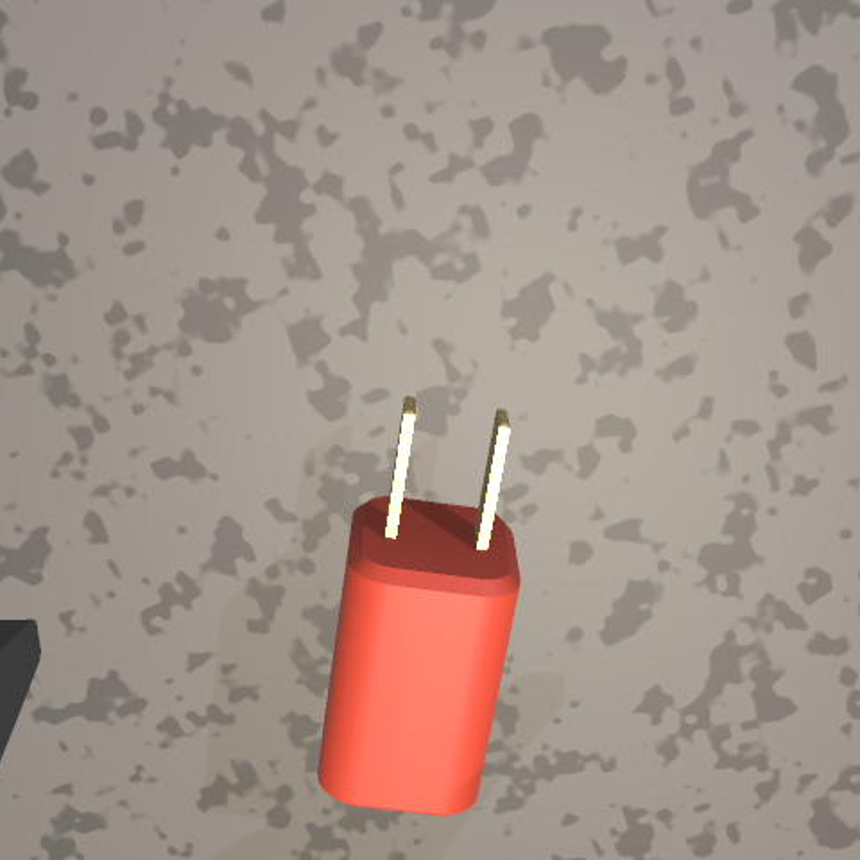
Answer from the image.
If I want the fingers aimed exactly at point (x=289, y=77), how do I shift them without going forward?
Left by 2.2 centimeters, up by 6.1 centimeters.
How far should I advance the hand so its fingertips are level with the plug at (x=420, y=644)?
Approx. 1.2 centimeters.
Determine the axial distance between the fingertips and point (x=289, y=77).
Approx. 3.7 centimeters.
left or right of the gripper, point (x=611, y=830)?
Right.
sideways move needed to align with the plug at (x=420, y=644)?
Left by 0.4 centimeters.
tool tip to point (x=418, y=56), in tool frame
Left by 0.5 centimeters, up by 6.4 centimeters, forward by 3.8 centimeters.
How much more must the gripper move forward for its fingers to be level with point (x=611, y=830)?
Approx. 3.8 centimeters.
